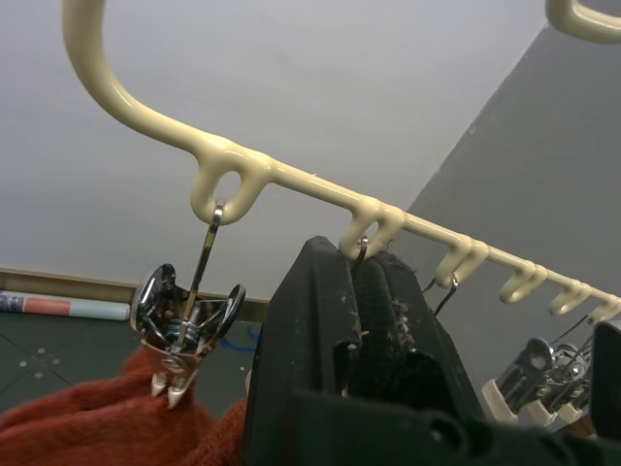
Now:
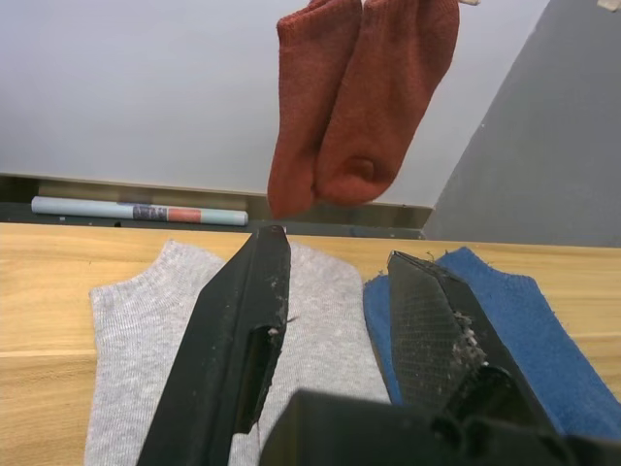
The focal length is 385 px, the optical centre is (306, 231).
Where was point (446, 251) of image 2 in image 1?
out of view
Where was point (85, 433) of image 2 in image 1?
out of view
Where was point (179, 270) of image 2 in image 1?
out of view
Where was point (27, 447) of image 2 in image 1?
out of view
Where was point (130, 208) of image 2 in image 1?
out of view
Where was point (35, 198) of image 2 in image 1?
out of view
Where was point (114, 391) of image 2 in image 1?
out of view
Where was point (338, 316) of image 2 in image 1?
out of view
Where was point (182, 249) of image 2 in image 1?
out of view
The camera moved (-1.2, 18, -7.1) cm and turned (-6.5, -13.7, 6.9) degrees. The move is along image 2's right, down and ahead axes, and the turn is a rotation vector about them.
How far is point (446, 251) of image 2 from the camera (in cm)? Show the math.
Match in image 1: out of view, so can't triangulate
Estimated depth ≈ 34.0 cm
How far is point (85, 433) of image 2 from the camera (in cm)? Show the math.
Match in image 1: out of view, so can't triangulate
Estimated depth ≈ 18.0 cm
